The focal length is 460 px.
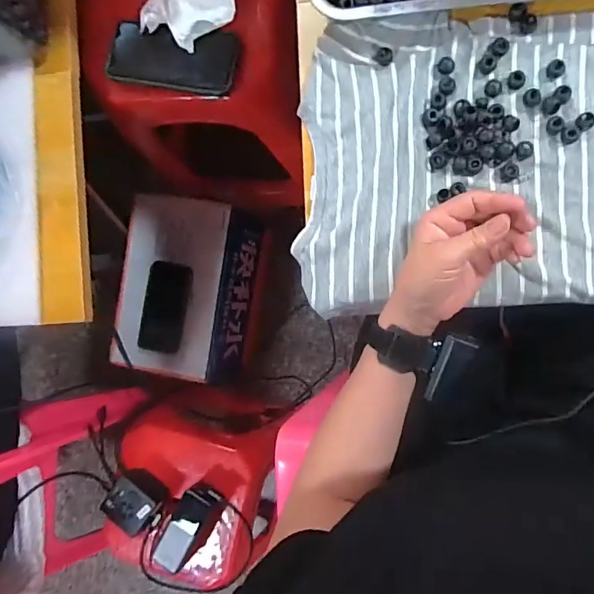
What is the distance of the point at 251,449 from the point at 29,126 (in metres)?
0.55

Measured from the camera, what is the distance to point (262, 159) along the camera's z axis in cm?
91.5

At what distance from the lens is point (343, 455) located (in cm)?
41.0

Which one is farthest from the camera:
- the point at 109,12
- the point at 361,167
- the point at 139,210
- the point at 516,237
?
the point at 139,210

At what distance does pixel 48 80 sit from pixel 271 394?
66.2 centimetres

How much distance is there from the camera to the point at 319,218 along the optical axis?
1.487ft

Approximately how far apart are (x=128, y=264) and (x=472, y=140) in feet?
2.25

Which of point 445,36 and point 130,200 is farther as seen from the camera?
point 130,200

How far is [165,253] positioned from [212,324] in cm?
16.4

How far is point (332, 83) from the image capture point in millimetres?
451

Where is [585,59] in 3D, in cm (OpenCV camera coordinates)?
(26.0, -21.4, 39.0)

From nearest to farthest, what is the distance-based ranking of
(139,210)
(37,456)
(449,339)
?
(449,339) → (37,456) → (139,210)

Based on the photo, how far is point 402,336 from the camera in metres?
0.40

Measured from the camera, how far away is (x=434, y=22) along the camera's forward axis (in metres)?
0.42

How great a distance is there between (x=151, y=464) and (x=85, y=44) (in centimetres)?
62.2

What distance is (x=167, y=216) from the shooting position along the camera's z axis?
0.88 metres

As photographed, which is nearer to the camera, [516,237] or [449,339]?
[516,237]

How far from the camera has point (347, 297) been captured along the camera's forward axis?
1.471 ft

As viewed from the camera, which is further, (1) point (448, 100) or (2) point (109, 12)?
(2) point (109, 12)

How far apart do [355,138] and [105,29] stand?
39.7 cm

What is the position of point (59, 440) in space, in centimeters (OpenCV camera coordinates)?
(-39.4, 24.2, 80.5)

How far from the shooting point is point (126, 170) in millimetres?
915

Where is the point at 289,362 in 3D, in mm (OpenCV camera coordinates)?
(-13, 145, 1000)
